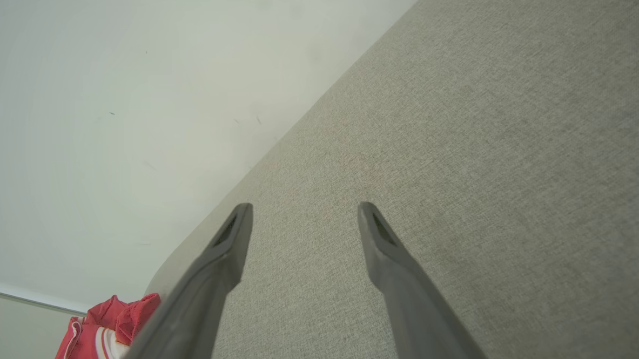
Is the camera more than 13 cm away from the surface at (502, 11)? Yes.
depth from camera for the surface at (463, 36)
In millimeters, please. 220 mm, roughly.
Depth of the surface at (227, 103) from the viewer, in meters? Somewhere near 0.551 m.
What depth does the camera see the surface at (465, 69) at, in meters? About 0.199 m from the camera.
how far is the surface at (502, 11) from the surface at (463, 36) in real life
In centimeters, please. It comes to 3.0 cm.
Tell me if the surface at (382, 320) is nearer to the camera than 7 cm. No.
